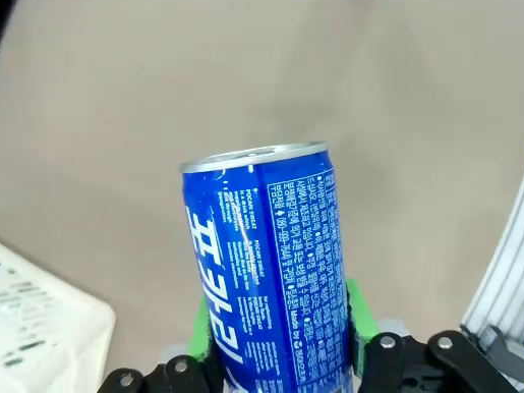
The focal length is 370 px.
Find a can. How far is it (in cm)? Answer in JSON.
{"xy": [262, 205], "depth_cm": 9.8}
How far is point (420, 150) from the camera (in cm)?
31.6
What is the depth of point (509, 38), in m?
0.292
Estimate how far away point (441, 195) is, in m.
0.320
